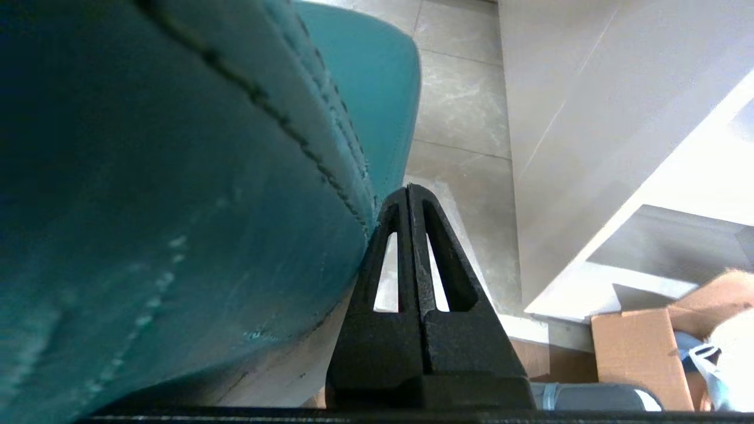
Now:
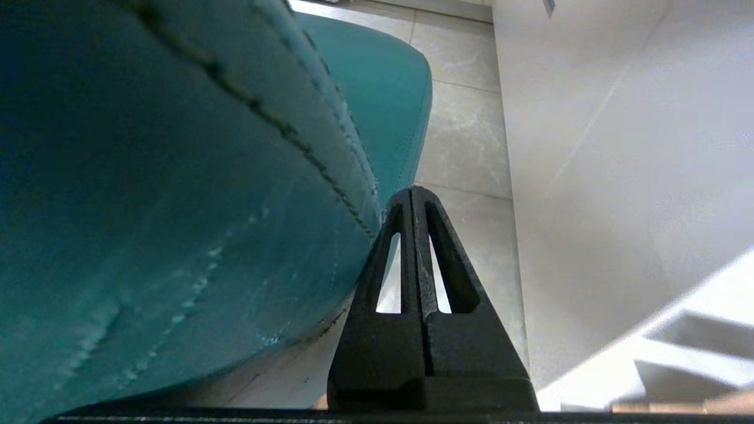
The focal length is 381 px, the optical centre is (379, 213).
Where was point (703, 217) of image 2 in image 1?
[658, 131]
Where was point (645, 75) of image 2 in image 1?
[625, 29]
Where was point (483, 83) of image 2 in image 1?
[486, 57]
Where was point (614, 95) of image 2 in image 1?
[600, 51]
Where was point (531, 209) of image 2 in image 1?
[526, 163]
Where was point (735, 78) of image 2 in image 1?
[687, 20]
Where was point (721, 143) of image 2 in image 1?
[674, 72]
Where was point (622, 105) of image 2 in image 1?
[606, 57]
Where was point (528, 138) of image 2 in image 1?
[526, 102]
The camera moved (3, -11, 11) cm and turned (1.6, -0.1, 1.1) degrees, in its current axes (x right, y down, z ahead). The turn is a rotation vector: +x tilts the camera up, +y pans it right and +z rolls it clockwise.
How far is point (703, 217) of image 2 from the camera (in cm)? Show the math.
Match in image 1: (658, 131)
Lens distortion: small
Without the rotation = (658, 131) rotated by (-1.6, 0.1, -1.1) degrees = (656, 137)
Disparity in y = 137 - 217 = -80 px
Pixels from centre = 137 - 213 = -76 px
Depth = (focal length · move down - pixels from centre · move ahead) / disparity = (381 · (-11) - (-76) · 11) / (-80) = (-4191 - (-836)) / (-80) = -3355 / (-80) = 41.9 cm
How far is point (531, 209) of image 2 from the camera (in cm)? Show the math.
Match in image 1: (526, 163)
Lens distortion: small
Without the rotation = (526, 163) rotated by (-1.6, 0.1, -1.1) degrees = (525, 171)
Disparity in y = 171 - 209 = -38 px
Pixels from centre = 171 - 213 = -42 px
Depth = (focal length · move down - pixels from centre · move ahead) / disparity = (381 · (-11) - (-42) · 11) / (-38) = (-4191 - (-462)) / (-38) = -3729 / (-38) = 98.1 cm
